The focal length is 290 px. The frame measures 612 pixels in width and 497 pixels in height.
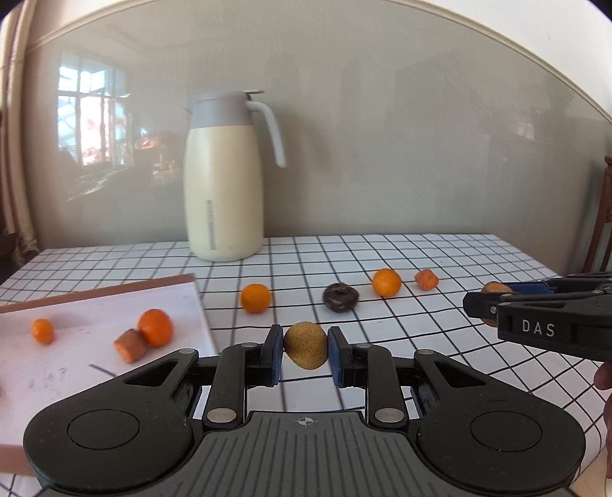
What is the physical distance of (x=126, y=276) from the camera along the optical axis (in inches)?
15.62

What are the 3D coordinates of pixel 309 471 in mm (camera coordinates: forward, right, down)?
(44, 1, 39)

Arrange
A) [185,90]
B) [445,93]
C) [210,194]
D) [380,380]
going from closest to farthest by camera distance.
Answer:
[380,380] < [210,194] < [185,90] < [445,93]

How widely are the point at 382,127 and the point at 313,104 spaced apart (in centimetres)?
15.0

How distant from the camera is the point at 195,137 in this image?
1.255 feet

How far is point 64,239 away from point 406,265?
77.2cm

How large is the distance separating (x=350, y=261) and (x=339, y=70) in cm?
38.2

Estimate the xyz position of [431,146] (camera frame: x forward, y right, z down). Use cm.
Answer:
(56.0, 28.0, -26.4)

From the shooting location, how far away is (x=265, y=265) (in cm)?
45.2

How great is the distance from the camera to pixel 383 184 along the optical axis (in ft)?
1.912

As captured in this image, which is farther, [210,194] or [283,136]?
[283,136]

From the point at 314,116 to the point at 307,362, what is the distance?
1.647 feet

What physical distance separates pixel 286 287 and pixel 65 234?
0.585 m

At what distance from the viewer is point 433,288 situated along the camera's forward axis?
388 millimetres

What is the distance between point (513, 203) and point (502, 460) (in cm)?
84.9

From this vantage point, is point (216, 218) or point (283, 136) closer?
point (216, 218)

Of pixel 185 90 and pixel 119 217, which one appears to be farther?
pixel 119 217

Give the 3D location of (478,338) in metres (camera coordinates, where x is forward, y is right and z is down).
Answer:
(0.285, 0.202, 0.087)

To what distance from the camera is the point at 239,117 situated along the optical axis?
384 mm

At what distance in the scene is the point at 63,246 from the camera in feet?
1.718

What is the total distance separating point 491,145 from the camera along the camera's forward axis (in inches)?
22.51

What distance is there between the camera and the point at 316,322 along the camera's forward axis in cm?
32.1

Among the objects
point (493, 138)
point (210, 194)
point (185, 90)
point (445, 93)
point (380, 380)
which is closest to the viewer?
point (380, 380)
